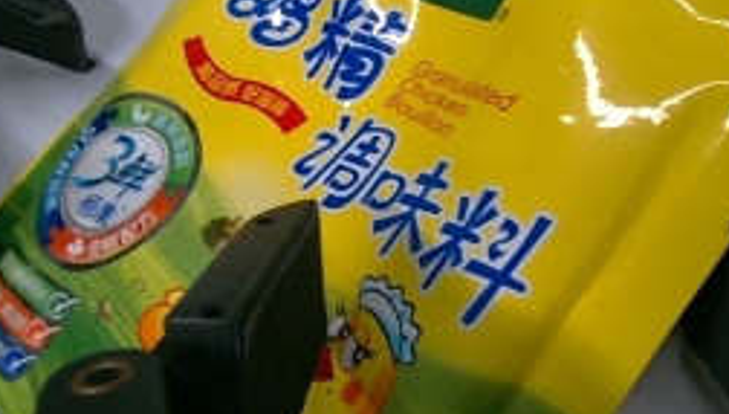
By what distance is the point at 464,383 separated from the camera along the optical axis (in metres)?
0.097

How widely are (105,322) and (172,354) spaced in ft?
0.229

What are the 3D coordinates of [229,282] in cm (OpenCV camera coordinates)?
(-1.5, 0.9, 7.5)

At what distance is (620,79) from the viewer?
0.324ft

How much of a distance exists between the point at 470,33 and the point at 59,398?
0.090 meters

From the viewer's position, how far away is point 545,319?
0.094 metres

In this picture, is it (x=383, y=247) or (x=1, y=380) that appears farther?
(x=1, y=380)

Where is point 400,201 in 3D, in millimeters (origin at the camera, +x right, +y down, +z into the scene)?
(7, -1, 115)

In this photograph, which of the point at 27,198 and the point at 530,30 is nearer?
the point at 530,30

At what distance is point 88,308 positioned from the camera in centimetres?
13.5

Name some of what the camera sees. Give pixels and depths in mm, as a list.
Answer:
- pouch (493, 140): 108 mm

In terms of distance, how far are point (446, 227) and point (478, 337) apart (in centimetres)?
2.0

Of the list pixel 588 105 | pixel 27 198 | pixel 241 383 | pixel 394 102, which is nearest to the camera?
pixel 241 383

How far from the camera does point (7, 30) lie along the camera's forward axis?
7.06 inches

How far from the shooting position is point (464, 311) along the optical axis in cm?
10.0

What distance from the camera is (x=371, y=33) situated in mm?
134

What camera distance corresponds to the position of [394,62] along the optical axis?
12.9 centimetres

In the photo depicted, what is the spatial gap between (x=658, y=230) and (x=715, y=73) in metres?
0.027
